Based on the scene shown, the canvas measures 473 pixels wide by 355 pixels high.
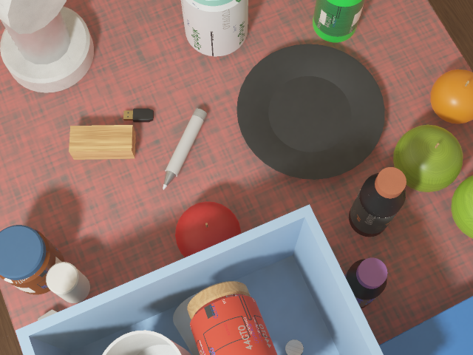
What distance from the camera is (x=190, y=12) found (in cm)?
84.8

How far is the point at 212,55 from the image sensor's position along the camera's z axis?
92.5 cm

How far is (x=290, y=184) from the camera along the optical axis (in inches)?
34.53

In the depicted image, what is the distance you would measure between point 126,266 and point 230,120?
225mm

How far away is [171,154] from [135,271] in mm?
153

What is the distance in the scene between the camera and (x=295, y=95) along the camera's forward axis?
91.2 centimetres

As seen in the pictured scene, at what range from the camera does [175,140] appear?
896 millimetres

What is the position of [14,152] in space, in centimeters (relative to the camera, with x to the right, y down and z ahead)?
(-27.9, -3.1, 89.2)

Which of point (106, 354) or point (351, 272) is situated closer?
point (106, 354)

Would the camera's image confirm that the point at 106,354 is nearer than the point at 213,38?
Yes

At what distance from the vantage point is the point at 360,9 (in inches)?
34.81

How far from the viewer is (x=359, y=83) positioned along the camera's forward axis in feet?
2.979

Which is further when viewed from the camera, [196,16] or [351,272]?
[196,16]

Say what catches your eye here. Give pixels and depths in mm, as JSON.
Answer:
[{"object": "plug", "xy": [139, 115], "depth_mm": 898}, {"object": "jar", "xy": [228, 322], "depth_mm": 671}]

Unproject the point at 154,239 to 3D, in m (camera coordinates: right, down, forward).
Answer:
(-0.098, 0.074, 0.855)

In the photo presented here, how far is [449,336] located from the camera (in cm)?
75.0

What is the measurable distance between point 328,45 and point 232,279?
340 mm

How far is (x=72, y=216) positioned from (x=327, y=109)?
0.346m
